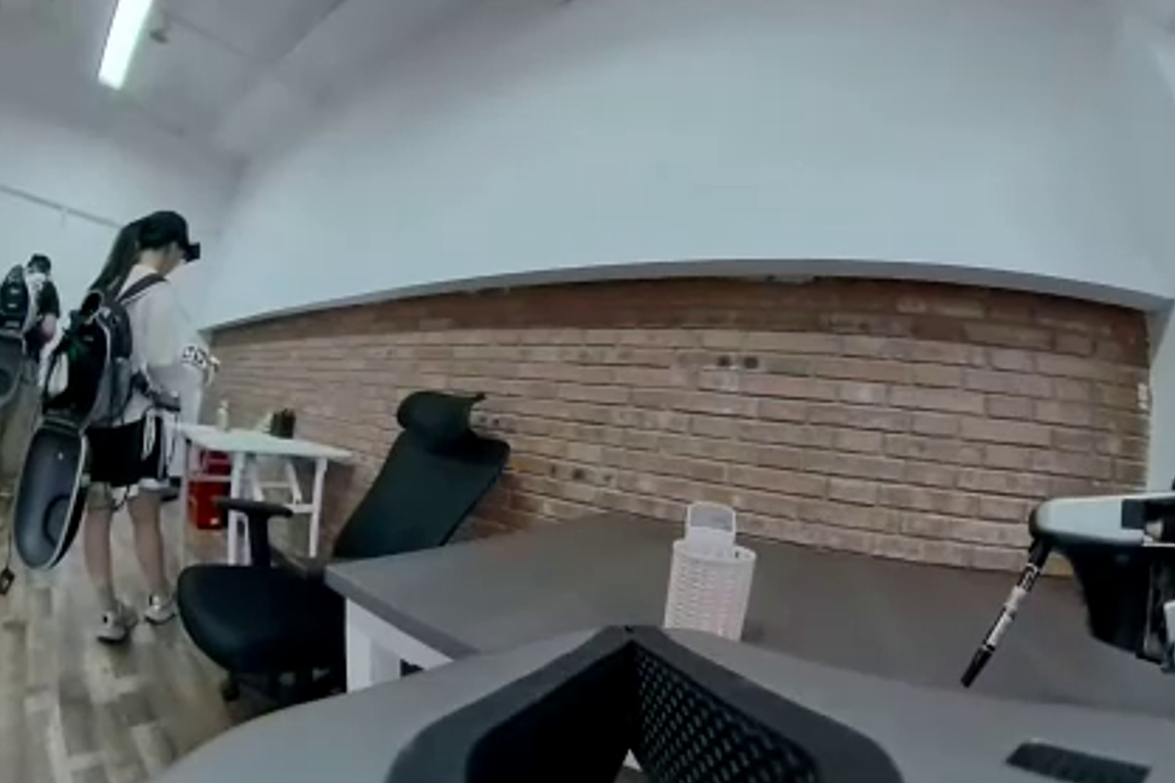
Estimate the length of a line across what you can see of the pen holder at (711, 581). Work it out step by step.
Real span ≈ 8.0 cm
Edge pixels: (672, 562), (750, 575)
Span in pixels = √((750 − 672)² + (575 − 562)²) = 79 px
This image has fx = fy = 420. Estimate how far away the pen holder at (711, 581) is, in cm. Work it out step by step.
Distance from the camera = focal length × real span ÷ span in pixels = 420 × 8.0 ÷ 79 = 42.5 cm
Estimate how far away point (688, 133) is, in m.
1.102
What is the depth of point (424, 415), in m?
1.290
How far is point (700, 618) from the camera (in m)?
0.406
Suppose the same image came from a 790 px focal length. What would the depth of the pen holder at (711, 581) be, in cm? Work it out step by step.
Distance from the camera = focal length × real span ÷ span in pixels = 790 × 8.0 ÷ 79 = 80.0 cm
